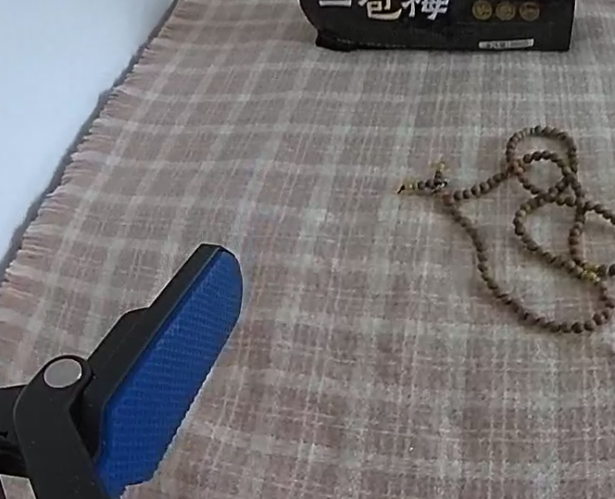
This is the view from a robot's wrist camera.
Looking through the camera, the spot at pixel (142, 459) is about 9 centimeters away.
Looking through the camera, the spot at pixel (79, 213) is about 43 centimeters away.
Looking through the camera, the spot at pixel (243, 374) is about 32 centimeters away.
